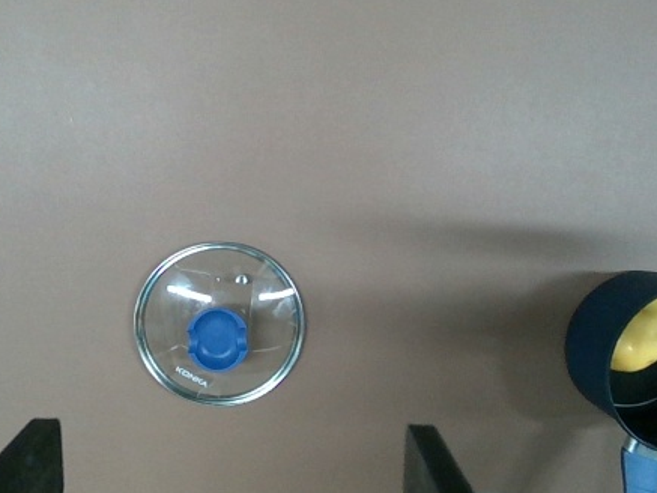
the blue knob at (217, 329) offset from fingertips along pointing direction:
36.8 cm
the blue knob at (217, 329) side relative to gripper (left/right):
left
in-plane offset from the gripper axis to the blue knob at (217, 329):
4.0 cm to the left, 5.5 cm down
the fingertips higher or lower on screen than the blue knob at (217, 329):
lower
